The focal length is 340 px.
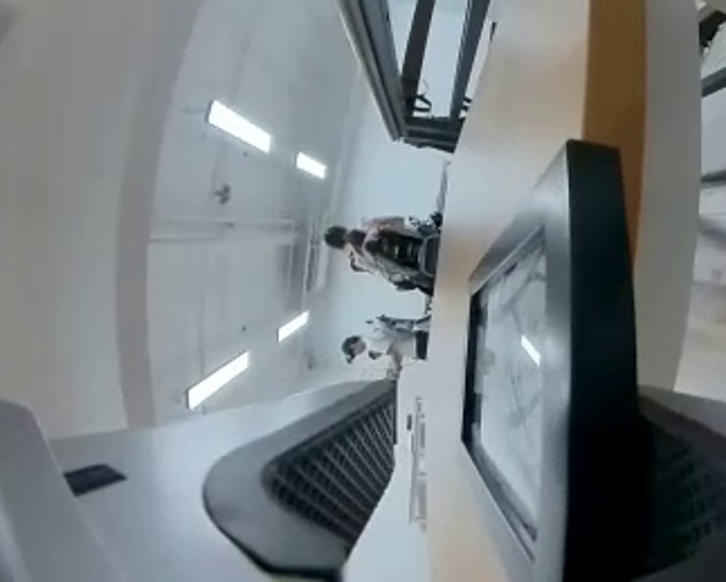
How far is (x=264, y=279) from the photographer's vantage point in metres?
5.79

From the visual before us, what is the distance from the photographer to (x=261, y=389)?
19.576 ft

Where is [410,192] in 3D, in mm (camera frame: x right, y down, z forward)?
(814, -1811, 6136)

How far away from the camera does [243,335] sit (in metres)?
5.41

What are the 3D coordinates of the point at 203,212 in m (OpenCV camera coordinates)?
(-1.917, -0.847, 4.089)

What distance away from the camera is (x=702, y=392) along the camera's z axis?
61.0 centimetres

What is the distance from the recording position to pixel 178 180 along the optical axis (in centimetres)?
358.2

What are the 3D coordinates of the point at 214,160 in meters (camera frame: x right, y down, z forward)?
(-1.863, -1.469, 4.059)

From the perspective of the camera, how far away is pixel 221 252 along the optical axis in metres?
4.57

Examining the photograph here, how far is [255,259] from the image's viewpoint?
541.3 cm

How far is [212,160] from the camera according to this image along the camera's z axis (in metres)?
4.02

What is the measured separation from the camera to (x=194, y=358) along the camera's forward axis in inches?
168.69
